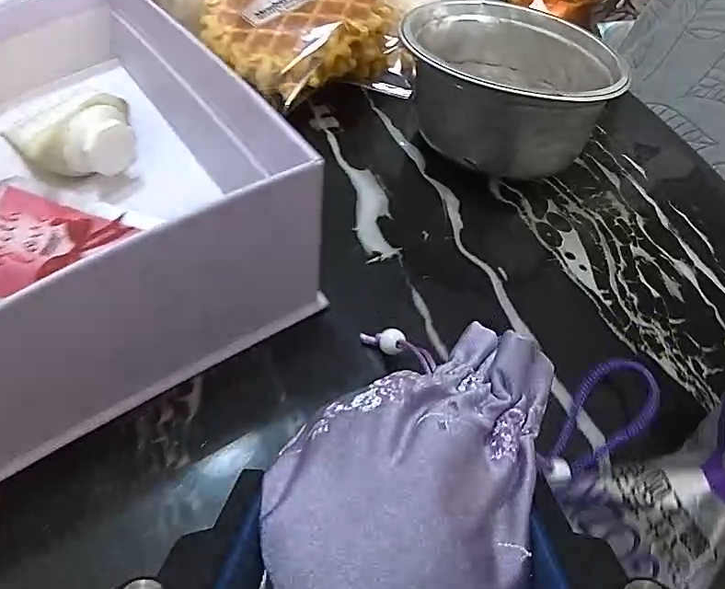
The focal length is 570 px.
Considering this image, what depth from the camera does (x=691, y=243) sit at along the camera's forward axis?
0.224 metres

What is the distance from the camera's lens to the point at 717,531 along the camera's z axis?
0.329ft

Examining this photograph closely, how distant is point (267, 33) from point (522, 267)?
15.1 centimetres

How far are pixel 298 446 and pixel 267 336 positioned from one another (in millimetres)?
69

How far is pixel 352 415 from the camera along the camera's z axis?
4.20 inches

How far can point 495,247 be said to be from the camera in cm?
20.9

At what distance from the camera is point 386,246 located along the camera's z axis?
20.4 cm

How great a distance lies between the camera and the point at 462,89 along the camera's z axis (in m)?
0.194

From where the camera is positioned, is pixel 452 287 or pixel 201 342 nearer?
pixel 201 342

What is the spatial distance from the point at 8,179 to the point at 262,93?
11.7 cm

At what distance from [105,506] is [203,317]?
0.059 m

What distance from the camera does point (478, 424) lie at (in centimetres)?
10.3

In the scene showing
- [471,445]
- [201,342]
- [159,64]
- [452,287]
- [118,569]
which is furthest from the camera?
[159,64]

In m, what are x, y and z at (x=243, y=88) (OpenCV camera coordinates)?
(-0.037, -0.064, 0.164)

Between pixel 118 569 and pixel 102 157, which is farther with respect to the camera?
pixel 102 157

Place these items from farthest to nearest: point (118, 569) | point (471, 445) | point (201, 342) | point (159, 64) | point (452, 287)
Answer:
point (159, 64) → point (452, 287) → point (201, 342) → point (118, 569) → point (471, 445)

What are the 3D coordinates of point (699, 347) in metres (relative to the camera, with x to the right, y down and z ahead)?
(0.127, 0.018, 0.186)

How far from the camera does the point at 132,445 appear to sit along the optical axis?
0.147 meters

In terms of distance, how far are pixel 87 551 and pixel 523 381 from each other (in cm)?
11.8

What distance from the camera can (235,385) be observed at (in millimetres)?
163

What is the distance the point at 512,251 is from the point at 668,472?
0.368 feet

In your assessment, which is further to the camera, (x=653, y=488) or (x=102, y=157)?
(x=102, y=157)

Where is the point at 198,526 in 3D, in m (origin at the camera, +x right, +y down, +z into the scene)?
(-0.043, 0.060, 0.134)
